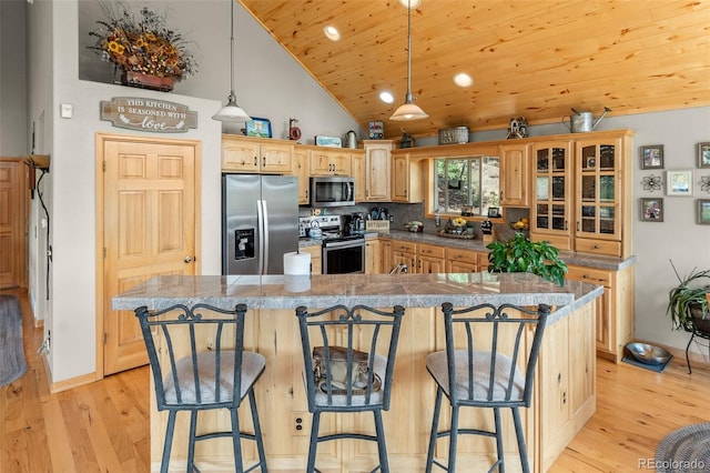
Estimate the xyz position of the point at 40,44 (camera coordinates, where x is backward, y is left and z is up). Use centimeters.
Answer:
(-421, 310, 188)

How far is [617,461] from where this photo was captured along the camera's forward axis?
2.53m

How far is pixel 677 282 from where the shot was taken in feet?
13.4

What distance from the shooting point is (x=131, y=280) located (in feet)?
12.6

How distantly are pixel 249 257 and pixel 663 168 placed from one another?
13.8 ft

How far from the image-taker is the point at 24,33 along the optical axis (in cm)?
611

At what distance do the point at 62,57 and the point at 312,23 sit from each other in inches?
104

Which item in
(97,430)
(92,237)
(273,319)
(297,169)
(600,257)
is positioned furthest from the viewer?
(297,169)

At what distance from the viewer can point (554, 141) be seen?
180 inches

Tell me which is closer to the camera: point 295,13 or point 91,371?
point 91,371

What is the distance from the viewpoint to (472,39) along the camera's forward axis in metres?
4.11

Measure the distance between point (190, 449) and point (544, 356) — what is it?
1.92 metres

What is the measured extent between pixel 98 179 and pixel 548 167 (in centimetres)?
437

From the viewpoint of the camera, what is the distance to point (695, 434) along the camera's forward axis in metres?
2.79

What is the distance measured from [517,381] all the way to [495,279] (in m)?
0.63

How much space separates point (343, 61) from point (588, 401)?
177 inches

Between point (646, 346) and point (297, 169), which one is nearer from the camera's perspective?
point (646, 346)

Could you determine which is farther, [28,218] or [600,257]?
[28,218]

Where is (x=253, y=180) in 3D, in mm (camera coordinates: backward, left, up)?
(-4551, 1080, 596)

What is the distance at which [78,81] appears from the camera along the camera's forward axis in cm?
344

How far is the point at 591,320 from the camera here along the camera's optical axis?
2961 millimetres

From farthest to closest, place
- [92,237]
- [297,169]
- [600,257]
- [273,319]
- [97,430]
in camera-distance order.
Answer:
[297,169]
[600,257]
[92,237]
[97,430]
[273,319]

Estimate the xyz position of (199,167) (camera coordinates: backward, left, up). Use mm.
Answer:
(-4152, 1513, 673)
